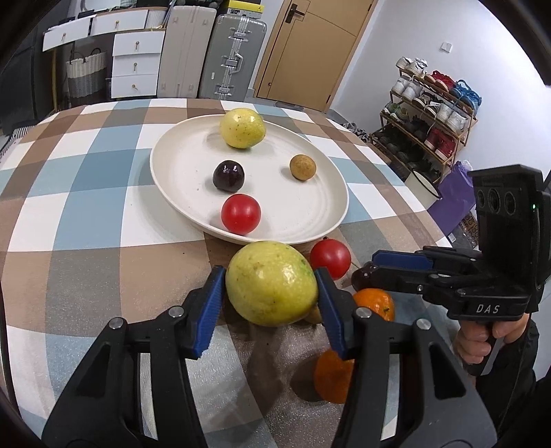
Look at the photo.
camera to the spot at pixel (212,110) longer than camera to the spot at pixel (405,117)? (yes/no) Answer: no
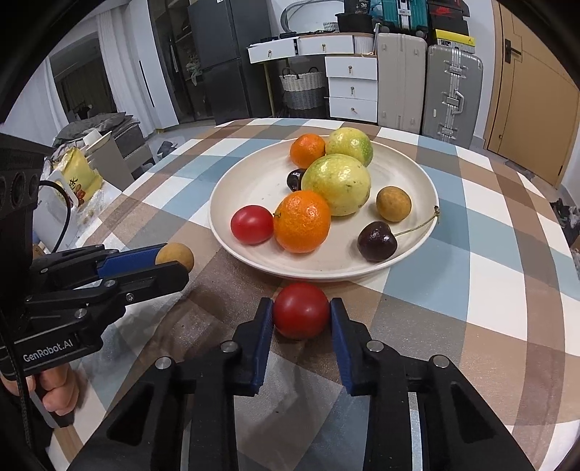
camera to the spot at pixel (253,95) longer than camera to the spot at pixel (275,435)? (yes/no) Answer: yes
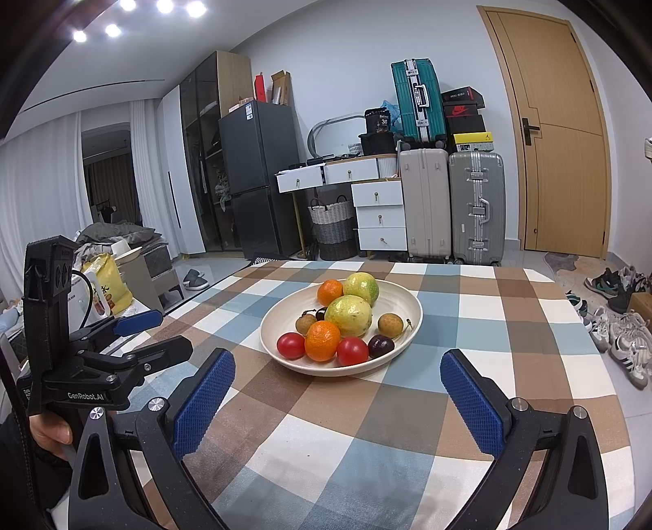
camera to the spot at pixel (217,161) longer than camera to the spot at pixel (363,230)? (yes/no) Answer: yes
